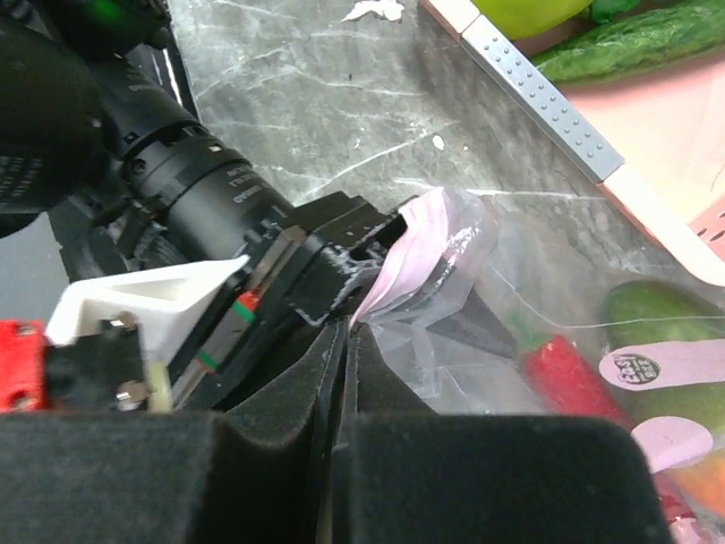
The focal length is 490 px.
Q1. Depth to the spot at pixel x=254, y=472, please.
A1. 0.042 meters

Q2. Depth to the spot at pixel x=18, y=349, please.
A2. 0.089 meters

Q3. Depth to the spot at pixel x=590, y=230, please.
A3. 0.265 meters

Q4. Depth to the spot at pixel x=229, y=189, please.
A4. 0.175 meters

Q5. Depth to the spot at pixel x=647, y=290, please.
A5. 0.256 meters

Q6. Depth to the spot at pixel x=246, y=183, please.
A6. 0.180 meters

